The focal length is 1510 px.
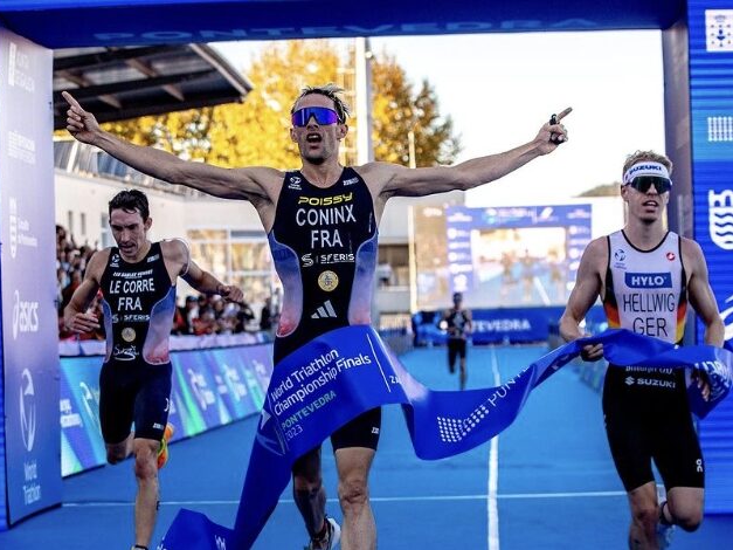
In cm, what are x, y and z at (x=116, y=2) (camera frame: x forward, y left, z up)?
(1171, 194, 211)

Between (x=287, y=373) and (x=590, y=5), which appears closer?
(x=287, y=373)

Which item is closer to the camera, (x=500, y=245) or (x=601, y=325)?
(x=601, y=325)

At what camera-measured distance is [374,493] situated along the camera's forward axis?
1377 cm

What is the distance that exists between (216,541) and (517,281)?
48.3 metres

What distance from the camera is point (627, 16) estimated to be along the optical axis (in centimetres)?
1225

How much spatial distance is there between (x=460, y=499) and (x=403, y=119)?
63478mm

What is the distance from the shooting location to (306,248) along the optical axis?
7.86m

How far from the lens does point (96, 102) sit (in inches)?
905

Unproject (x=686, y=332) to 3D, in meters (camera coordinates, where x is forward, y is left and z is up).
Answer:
(12.23, -2.59, -0.47)

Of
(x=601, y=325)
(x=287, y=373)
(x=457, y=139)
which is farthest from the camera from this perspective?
(x=457, y=139)

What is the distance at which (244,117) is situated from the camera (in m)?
54.5

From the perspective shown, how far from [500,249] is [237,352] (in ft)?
102

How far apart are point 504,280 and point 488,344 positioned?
3.15 meters

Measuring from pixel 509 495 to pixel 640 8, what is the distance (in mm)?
4330

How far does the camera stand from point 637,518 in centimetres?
788

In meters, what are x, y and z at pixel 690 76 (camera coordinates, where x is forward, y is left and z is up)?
(11.90, -2.55, 1.56)

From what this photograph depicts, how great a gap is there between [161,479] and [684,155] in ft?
21.7

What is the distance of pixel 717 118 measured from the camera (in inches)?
469

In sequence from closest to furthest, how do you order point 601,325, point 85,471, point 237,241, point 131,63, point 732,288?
1. point 732,288
2. point 85,471
3. point 131,63
4. point 601,325
5. point 237,241

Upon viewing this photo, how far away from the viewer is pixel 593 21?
1235 centimetres

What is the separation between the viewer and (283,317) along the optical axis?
314 inches

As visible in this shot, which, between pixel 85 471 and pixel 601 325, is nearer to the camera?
pixel 85 471
